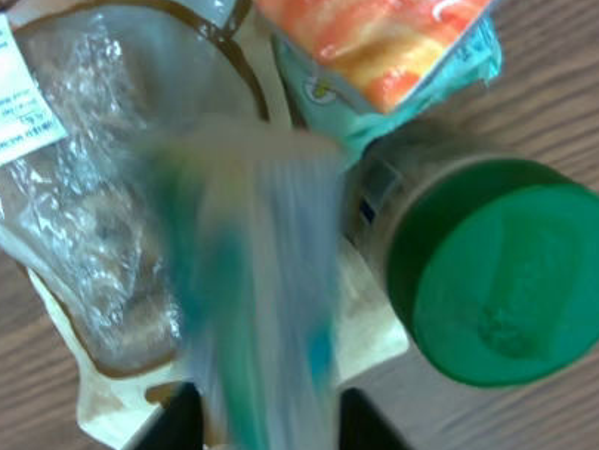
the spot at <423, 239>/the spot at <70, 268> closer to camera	the spot at <423, 239>
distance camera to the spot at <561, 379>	26.6 cm
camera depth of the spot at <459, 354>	14.0 cm
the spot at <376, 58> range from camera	13.0 cm
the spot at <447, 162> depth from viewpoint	14.6 cm
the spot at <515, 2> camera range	18.6 cm
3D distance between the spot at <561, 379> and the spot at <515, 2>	19.8 cm
